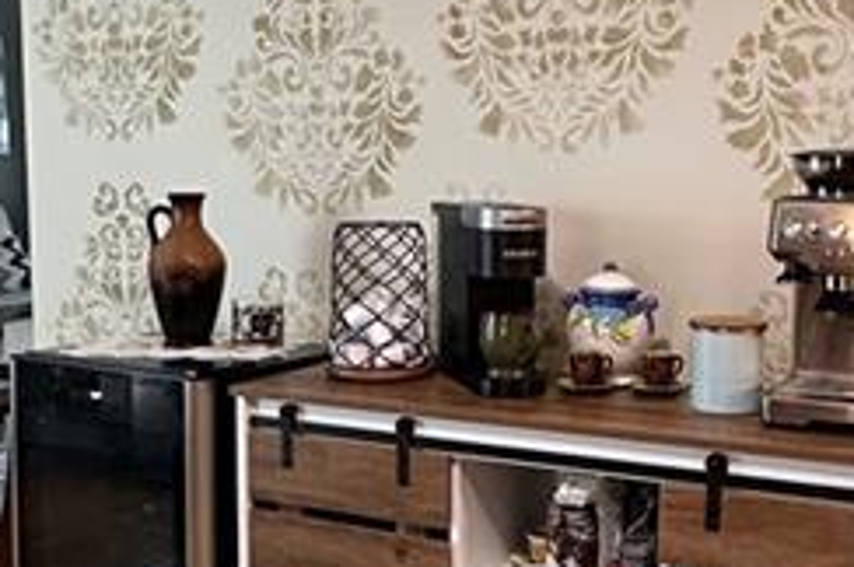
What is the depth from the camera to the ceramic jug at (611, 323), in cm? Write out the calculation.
Edges: (614, 266), (614, 380)
Physical span across the line of sight: about 19.4 cm
Span in the image = 380 - 266 = 114 px
Focal length: about 1250 px
Depth = focal length * physical span / span in the image = 1250 * 19.4 / 114 = 212.7 cm
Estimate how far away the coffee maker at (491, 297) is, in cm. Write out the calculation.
Edges: (491, 202), (491, 394)
Physical span across the line of sight: about 32.8 cm
Span in the image = 394 - 202 = 192 px
Depth = focal length * physical span / span in the image = 1250 * 32.8 / 192 = 213.5 cm
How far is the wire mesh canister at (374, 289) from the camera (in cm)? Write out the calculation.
Edges: (380, 219), (380, 377)
Physical span across the line of sight: about 28.3 cm
Span in the image = 377 - 219 = 158 px
Depth = focal length * physical span / span in the image = 1250 * 28.3 / 158 = 223.9 cm
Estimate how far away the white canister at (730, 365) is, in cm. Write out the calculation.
Edges: (726, 314), (726, 416)
Physical span across the line of sight: about 15.7 cm
Span in the image = 416 - 314 = 102 px
Depth = focal length * physical span / span in the image = 1250 * 15.7 / 102 = 192.4 cm
